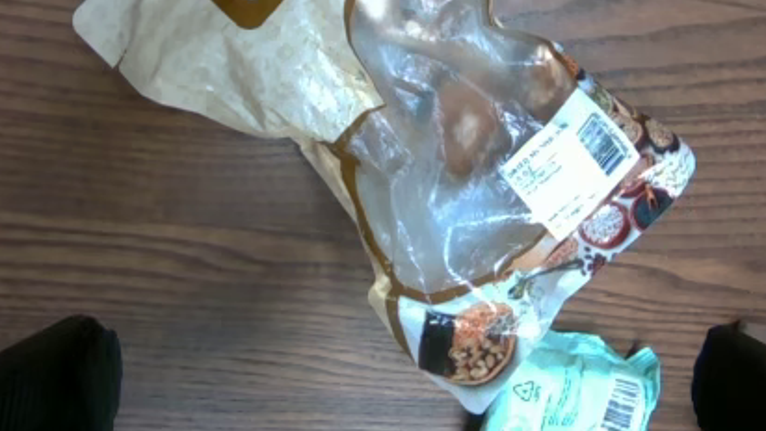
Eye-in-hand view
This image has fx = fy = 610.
Query: If the frame stays fixed, which way must the picture move to put the barcode label at column 625, row 396 in the centre, right or left?
Result: left
Query: Judging by the camera image, is 'the gripper is not to the left of the barcode label at column 625, row 396' true or false?
Result: false
